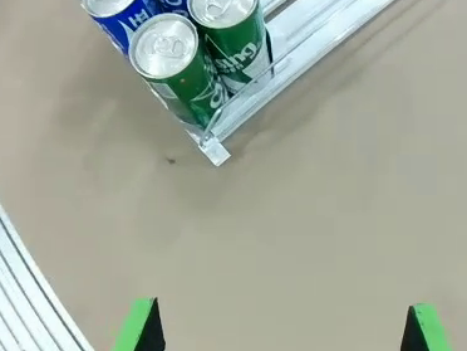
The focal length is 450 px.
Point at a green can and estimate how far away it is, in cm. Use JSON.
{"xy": [224, 5], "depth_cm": 30.9}
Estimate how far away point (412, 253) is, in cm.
40.7
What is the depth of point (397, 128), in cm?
42.7
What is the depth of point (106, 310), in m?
0.42
